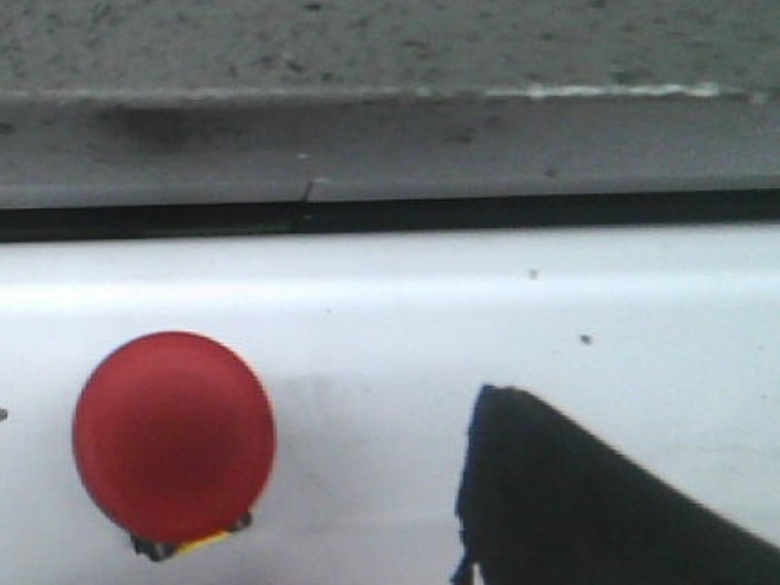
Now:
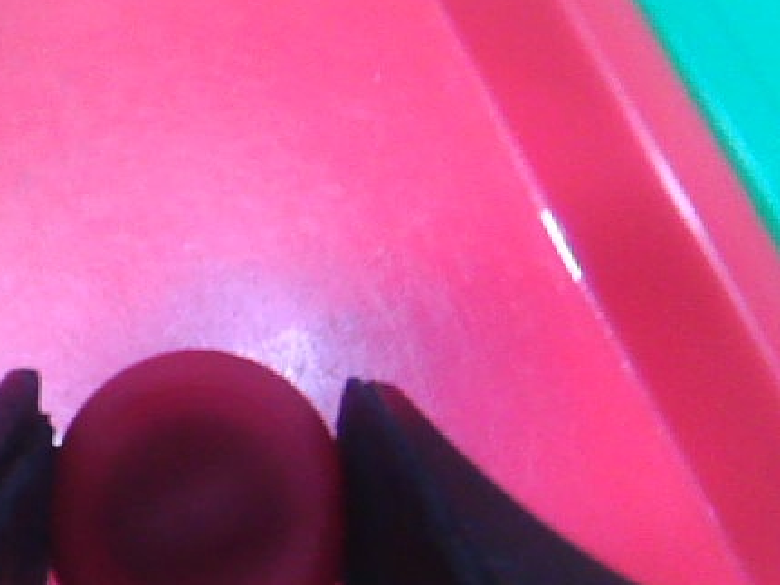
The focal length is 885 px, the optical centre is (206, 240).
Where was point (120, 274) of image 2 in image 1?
out of view
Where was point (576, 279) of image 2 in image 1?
out of view
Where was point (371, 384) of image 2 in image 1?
on the gripper
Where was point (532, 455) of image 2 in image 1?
out of view
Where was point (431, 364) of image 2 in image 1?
out of view
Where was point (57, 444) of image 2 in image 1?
on the gripper
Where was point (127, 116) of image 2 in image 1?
out of view
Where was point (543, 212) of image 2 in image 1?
out of view
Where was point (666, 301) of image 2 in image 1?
out of view
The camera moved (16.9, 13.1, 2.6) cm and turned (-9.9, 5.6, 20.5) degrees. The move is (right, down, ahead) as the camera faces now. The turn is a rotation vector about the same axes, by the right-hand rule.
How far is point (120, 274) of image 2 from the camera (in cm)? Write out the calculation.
Same point in image 1: out of view, so can't triangulate
Depth by eye ~ 19.9 cm
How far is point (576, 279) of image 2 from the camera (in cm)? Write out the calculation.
Same point in image 1: out of view, so can't triangulate
Depth by eye ~ 20.2 cm
